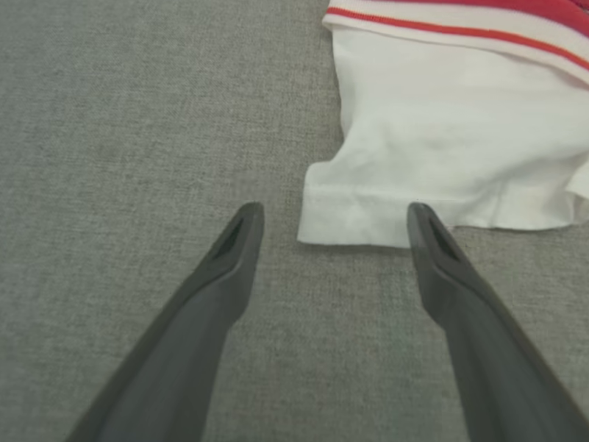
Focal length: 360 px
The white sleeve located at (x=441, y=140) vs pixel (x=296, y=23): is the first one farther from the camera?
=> no
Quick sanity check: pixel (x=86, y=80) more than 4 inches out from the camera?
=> yes
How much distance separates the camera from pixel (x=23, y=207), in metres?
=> about 0.129 metres
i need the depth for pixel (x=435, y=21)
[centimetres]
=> about 14.1 centimetres
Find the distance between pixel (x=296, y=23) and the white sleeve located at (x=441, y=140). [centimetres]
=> about 9.8 centimetres
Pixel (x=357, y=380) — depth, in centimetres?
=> about 10.9 centimetres
